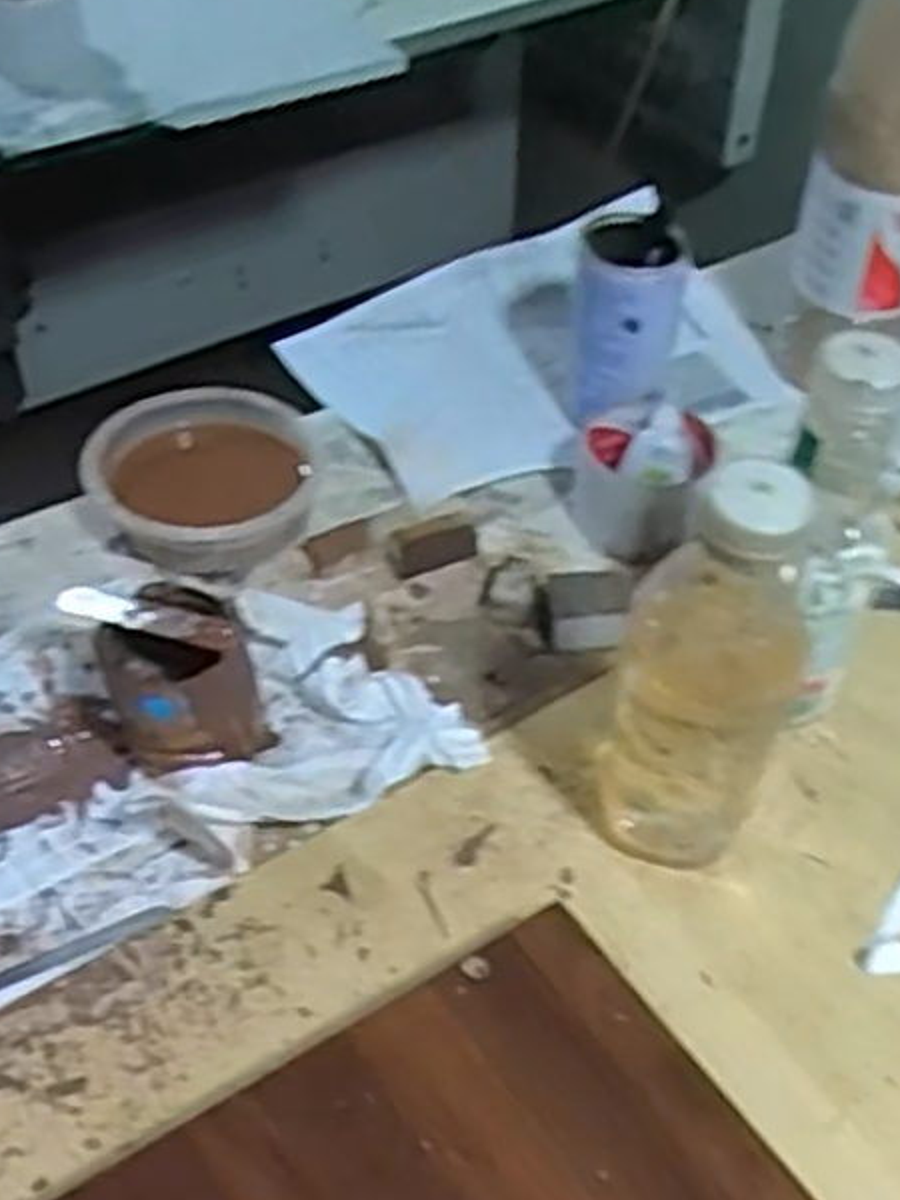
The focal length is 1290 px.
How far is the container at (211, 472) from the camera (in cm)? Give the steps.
Endpoints: (78, 483), (314, 483)
Actual size: about 13.5 cm
Apparent size = 314 - 78 = 236 px
Depth = focal length * actual size / apparent size = 1290 * 13.5 / 236 = 73.8 cm
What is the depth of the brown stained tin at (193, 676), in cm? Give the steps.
Endpoints: (156, 580), (205, 765)
Actual size: about 9.0 cm
Apparent size = sqrt((205 - 156)^2 + (765 - 580)^2) = 191 px
Depth = focal length * actual size / apparent size = 1290 * 9.0 / 191 = 60.8 cm
